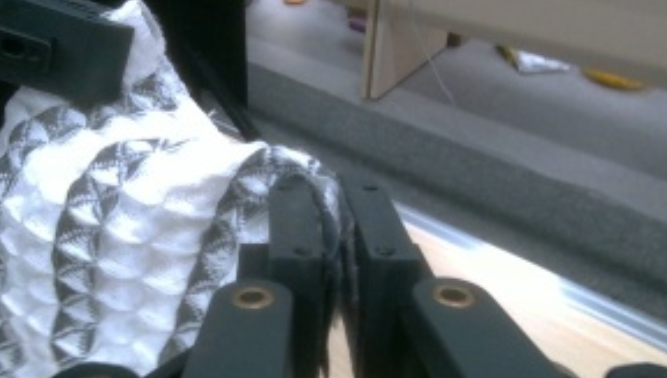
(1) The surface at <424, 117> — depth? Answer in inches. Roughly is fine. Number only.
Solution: 70
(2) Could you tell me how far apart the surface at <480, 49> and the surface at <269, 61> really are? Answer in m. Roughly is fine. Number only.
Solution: 0.89
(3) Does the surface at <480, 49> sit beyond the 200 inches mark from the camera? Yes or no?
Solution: No.
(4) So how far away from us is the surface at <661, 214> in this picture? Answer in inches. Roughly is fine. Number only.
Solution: 58
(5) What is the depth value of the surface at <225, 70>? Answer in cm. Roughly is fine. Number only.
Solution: 154
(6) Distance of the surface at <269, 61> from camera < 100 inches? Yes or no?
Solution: Yes.
